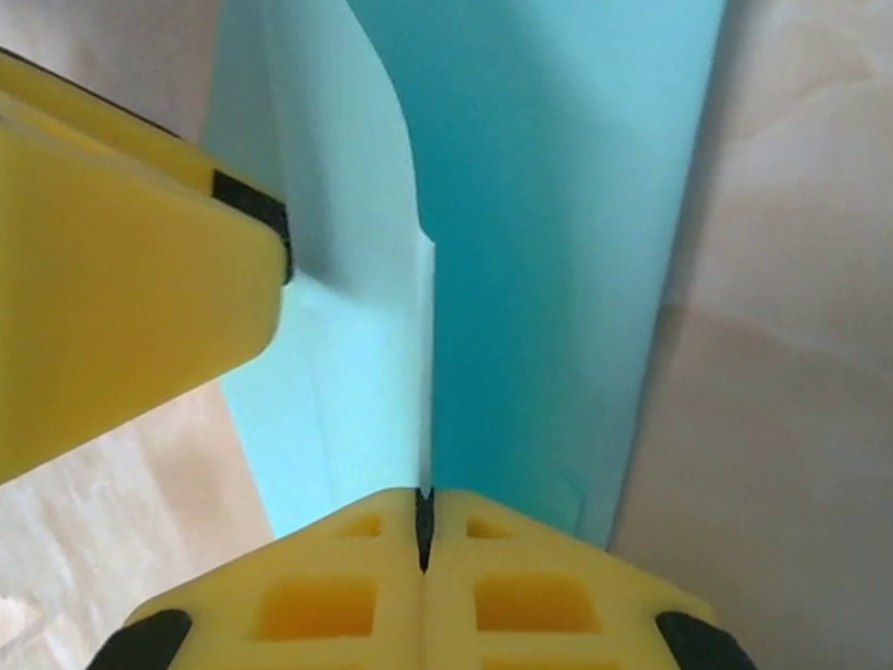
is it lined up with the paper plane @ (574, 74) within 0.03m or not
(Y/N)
N
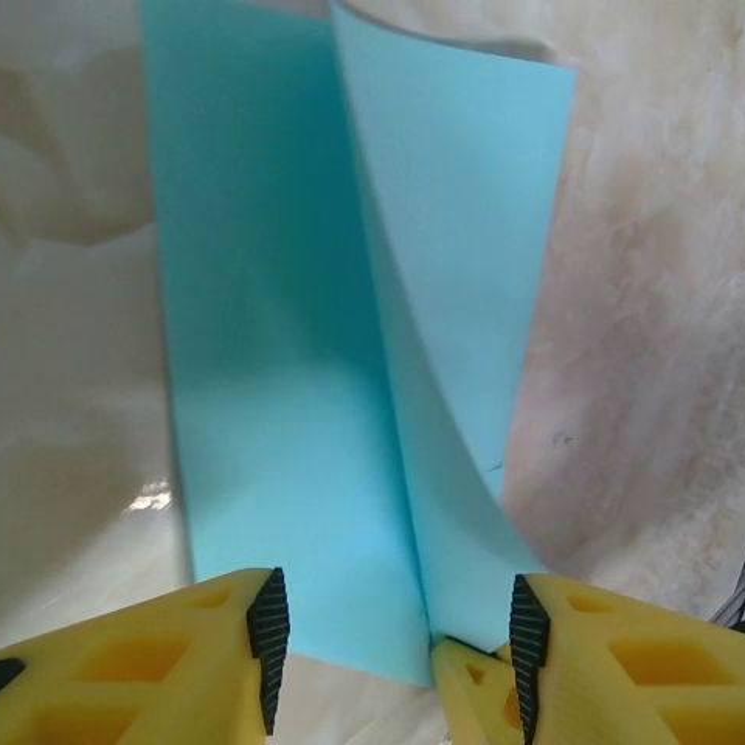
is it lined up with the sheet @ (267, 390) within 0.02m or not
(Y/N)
N
